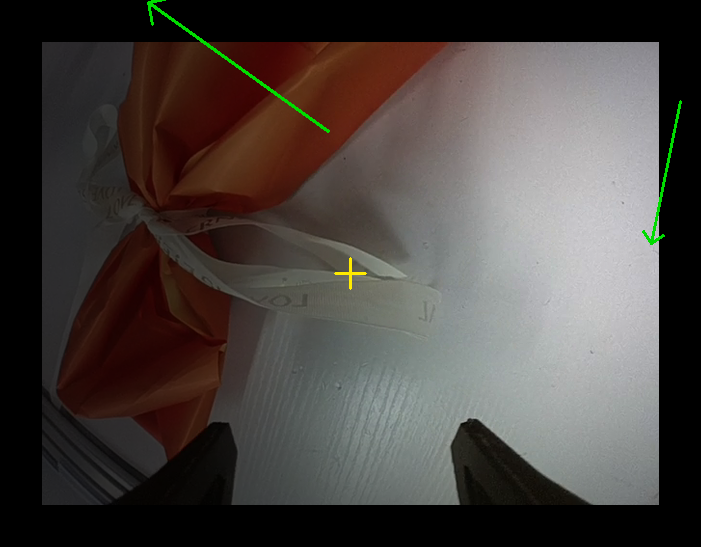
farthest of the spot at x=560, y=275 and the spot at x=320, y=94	The spot at x=560, y=275.
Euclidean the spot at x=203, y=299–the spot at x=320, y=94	10.6 cm.
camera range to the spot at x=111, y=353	16.0 cm.
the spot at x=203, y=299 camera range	15.1 cm.
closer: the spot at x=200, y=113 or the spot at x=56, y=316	The spot at x=200, y=113.
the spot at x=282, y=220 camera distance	18.8 cm.
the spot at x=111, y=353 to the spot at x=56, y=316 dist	16.0 cm.
